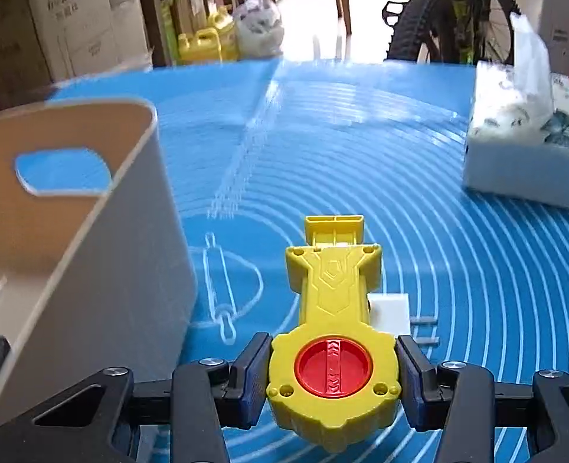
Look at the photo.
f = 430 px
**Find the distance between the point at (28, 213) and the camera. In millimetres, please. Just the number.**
267

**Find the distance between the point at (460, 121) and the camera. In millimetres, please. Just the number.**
369

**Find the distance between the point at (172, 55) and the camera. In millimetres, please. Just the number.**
1324

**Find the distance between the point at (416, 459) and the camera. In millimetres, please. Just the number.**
173

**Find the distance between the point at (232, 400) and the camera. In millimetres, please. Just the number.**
95

